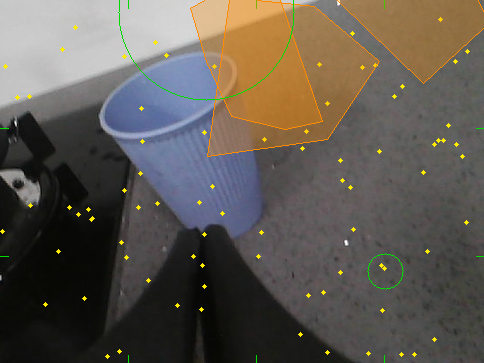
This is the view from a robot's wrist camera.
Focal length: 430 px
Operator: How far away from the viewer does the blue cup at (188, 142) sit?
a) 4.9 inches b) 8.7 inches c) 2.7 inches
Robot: b
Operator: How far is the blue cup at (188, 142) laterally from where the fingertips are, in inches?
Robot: left: 0.3 inches
